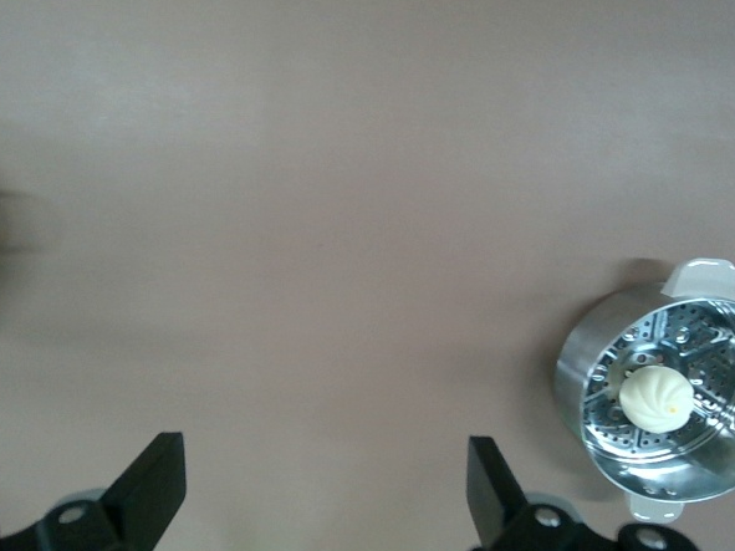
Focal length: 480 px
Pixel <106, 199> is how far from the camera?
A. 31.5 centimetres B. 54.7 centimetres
B
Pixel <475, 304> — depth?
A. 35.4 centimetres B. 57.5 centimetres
B
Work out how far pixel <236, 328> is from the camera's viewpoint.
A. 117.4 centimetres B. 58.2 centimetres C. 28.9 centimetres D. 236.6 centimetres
B
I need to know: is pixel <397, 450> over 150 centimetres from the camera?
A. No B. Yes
A
